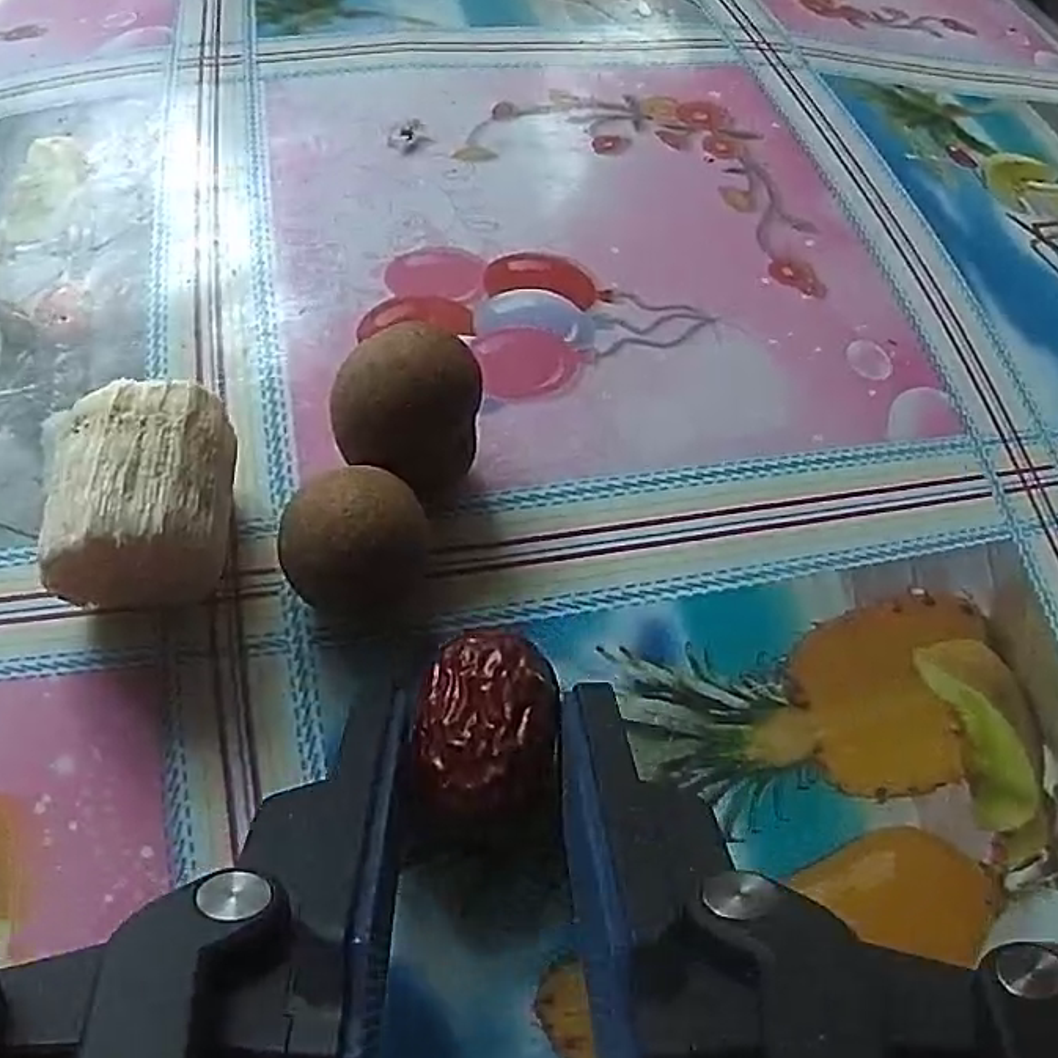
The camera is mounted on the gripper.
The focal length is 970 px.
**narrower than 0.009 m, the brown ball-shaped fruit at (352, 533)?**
no

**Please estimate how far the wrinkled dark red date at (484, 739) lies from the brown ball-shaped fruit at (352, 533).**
Just about 0.033 m.

